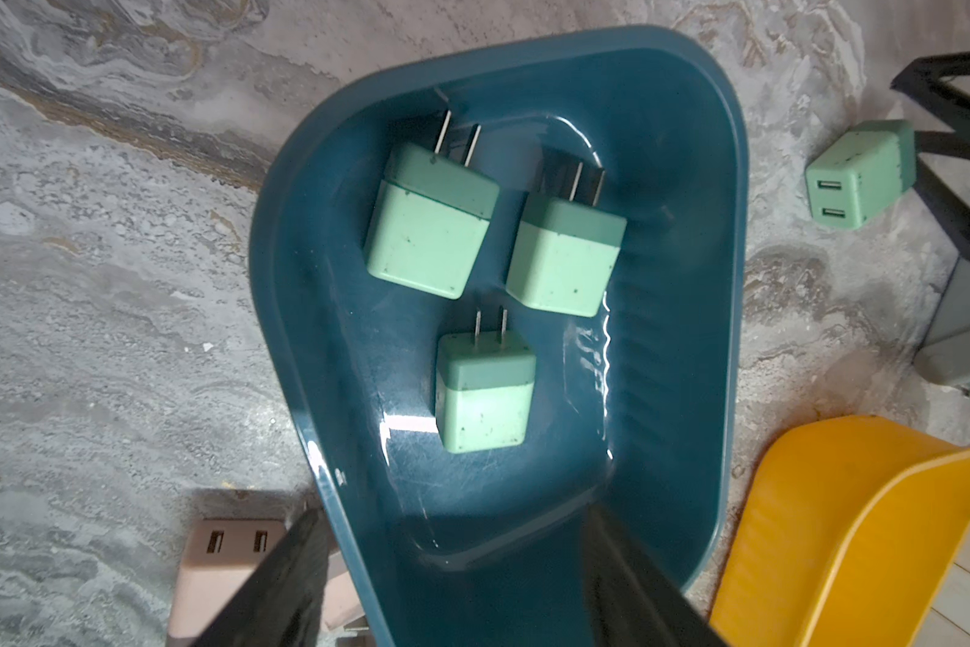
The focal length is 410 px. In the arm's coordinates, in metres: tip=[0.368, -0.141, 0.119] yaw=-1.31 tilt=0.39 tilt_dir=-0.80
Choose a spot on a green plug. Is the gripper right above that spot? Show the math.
Green plug: pixel (486, 365)
Where the gripper would land: (383, 350)
Error right in the picture ≈ 0.040 m
Error up in the picture ≈ -0.004 m
Picture right, in the arm's axes = (cos(yaw), sin(yaw)) = (cos(-1.31), sin(-1.31)) = (0.258, -0.966)
Picture up, in the arm's axes = (-sin(yaw), cos(yaw)) = (0.966, 0.258)
Move = error right × picture right + error up × picture up = 0.040 × (0.258, -0.966) + (-0.004) × (0.966, 0.258) = (0.006, -0.040) m
New position = tip + move = (0.368, -0.141) + (0.006, -0.040) = (0.374, -0.181) m
Distance to move = √(0.006² + (-0.040)²) = 0.040 m
Lined up (within 0.02 m)? 0.040 ≥ 0.02, so no
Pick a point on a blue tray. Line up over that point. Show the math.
Blue tray: pixel (458, 531)
Where the gripper would land: (383, 350)
Error right in the picture ≈ 0.035 m
Error up in the picture ≈ -0.102 m
Picture right, in the arm's axes = (cos(yaw), sin(yaw)) = (cos(-1.31), sin(-1.31)) = (0.258, -0.966)
Picture up, in the arm's axes = (-sin(yaw), cos(yaw)) = (0.966, 0.258)
Move = error right × picture right + error up × picture up = 0.035 × (0.258, -0.966) + (-0.102) × (0.966, 0.258) = (-0.090, -0.060) m
New position = tip + move = (0.368, -0.141) + (-0.090, -0.060) = (0.278, -0.201) m
Distance to move = √((-0.090)² + (-0.060)²) = 0.108 m
Lined up before the move (within 0.02 m)? 0.108 ≥ 0.02, so no
